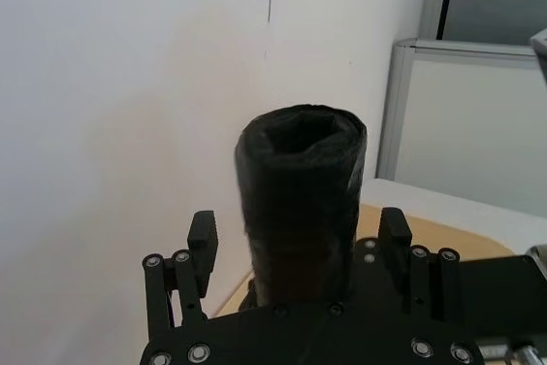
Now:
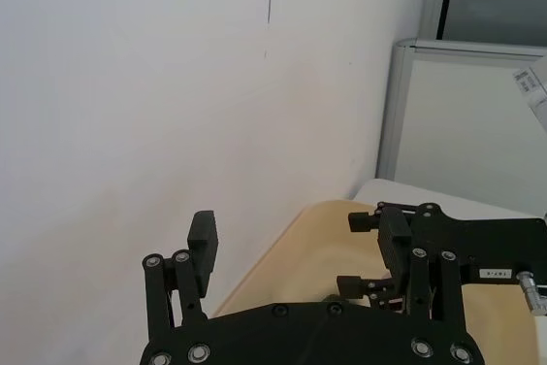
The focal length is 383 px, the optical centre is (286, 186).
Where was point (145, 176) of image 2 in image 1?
[147, 177]
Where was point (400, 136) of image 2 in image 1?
[400, 136]
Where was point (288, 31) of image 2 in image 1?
[288, 32]
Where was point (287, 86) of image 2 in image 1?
[287, 87]
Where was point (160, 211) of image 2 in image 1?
[161, 211]
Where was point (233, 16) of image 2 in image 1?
[233, 18]
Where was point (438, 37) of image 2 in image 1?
[438, 37]
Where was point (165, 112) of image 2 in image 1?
[166, 113]
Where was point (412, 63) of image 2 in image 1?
[412, 63]
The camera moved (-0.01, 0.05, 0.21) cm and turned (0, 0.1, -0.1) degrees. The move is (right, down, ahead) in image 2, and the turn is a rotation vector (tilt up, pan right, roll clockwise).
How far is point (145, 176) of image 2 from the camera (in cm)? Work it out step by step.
In image 1: (147, 177)
Lens distortion: small
With the camera's turn undone = (147, 177) rotated by (0, -0.1, 0.1) degrees = (146, 177)
Disparity in x = 146 - 145 = 1 px, too small to triangulate
Depth by eye ≈ 23.5 cm
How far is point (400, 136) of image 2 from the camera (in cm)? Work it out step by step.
In image 1: (400, 136)
Lens distortion: small
With the camera's turn undone = (400, 136) rotated by (0, -0.1, 0.1) degrees = (399, 136)
Disparity in x = 399 - 400 = -1 px, too small to triangulate
Depth by eye ≈ 79.6 cm
